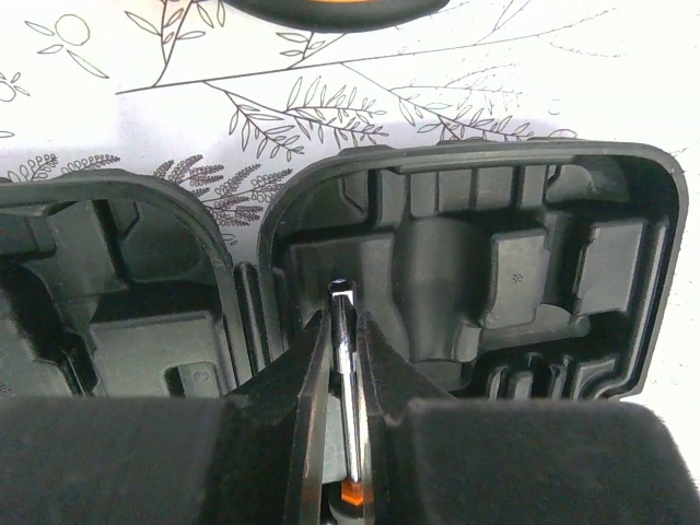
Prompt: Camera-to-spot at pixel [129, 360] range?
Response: The range from the camera to the spot at pixel [129, 360] is 0.136 m.

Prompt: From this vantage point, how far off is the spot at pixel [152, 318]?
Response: The distance from the camera to the spot at pixel [152, 318] comes out to 0.132 m.

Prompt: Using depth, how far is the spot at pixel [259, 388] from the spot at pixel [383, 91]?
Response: The vector from the spot at pixel [259, 388] to the spot at pixel [383, 91] has a length of 0.104 m.

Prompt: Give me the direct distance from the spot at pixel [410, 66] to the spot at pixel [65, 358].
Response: The real-world distance between the spot at pixel [410, 66] and the spot at pixel [65, 358] is approximately 0.147 m.

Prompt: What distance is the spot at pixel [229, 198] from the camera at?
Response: The depth of the spot at pixel [229, 198] is 0.146 m.

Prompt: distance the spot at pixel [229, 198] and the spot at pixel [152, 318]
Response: The distance from the spot at pixel [229, 198] to the spot at pixel [152, 318] is 0.047 m.

